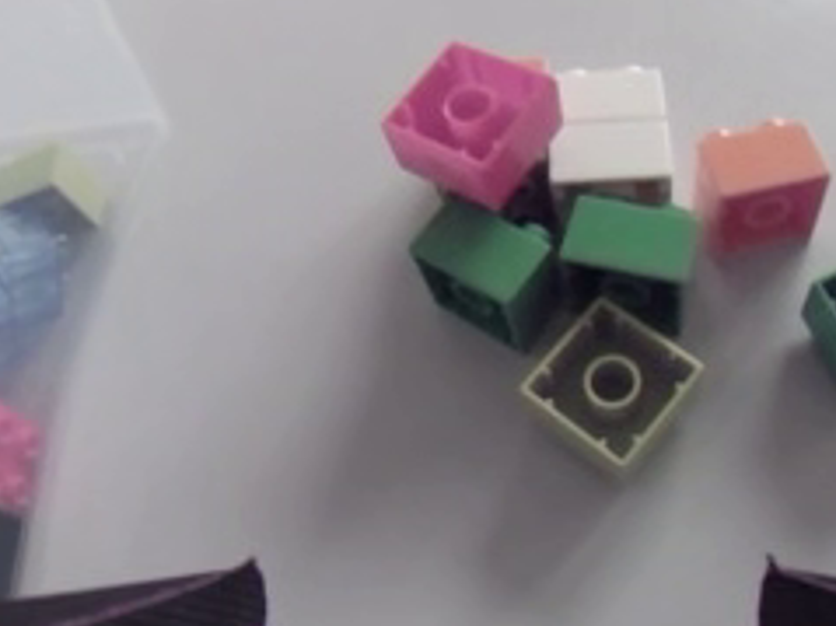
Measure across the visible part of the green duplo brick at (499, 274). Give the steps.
Physical size ≈ 3.7 cm
Opposite edges: (425, 230), (551, 305)
Apparent size = √((551 − 425)² + (305 − 230)²) = 147 px
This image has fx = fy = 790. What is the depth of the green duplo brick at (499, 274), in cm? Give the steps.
Distance = focal length × physical size / apparent size = 790 × 3.7 / 147 = 19.9 cm
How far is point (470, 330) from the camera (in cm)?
22.1
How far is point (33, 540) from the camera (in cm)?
21.8
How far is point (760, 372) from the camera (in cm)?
20.3
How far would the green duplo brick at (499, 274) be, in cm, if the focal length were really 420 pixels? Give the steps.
Distance = focal length × physical size / apparent size = 420 × 3.7 / 147 = 10.6 cm
